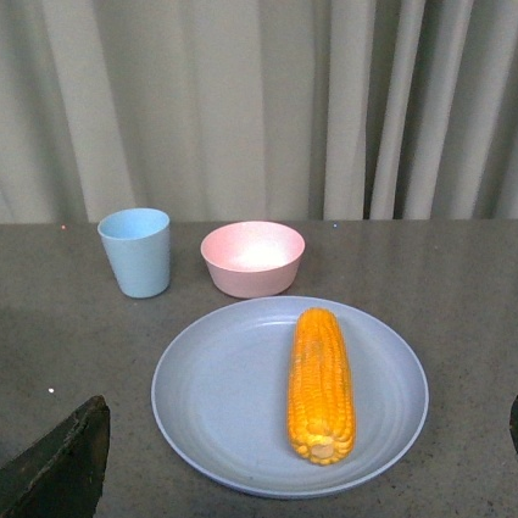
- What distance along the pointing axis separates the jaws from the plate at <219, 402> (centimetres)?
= 23.2
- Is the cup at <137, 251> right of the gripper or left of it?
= left
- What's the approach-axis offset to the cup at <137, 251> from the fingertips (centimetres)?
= 38.5
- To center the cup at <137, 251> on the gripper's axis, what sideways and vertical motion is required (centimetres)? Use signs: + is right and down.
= [-14.6, 14.1]
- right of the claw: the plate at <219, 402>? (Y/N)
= N.
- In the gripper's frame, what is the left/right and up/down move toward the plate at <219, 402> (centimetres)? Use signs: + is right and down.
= [-4.9, 20.9]
